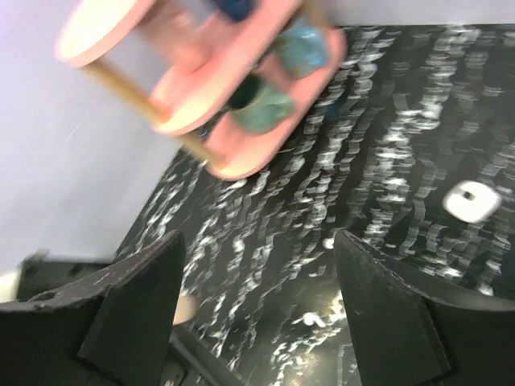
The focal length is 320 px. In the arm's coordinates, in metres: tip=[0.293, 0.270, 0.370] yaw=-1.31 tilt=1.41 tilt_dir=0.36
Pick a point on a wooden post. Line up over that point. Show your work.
Wooden post: pixel (99, 70)
Going straight down, the gripper lands at: (393, 323)
Error right in the image ≈ -0.257 m
Error up in the image ≈ 0.297 m
Image right, in the arm's axes = (cos(yaw), sin(yaw)) = (cos(-1.31), sin(-1.31)) = (0.258, -0.966)
Image up, in the arm's axes = (-sin(yaw), cos(yaw)) = (0.966, 0.258)
Move = error right × image right + error up × image up = -0.257 × (0.258, -0.966) + 0.297 × (0.966, 0.258) = (0.221, 0.325) m
New position = tip + move = (0.293, 0.270) + (0.221, 0.325) = (0.514, 0.595) m
Distance to move = √(0.221² + 0.325²) = 0.393 m
Lined up before the move (within 0.02 m)? 0.393 ≥ 0.02, so no
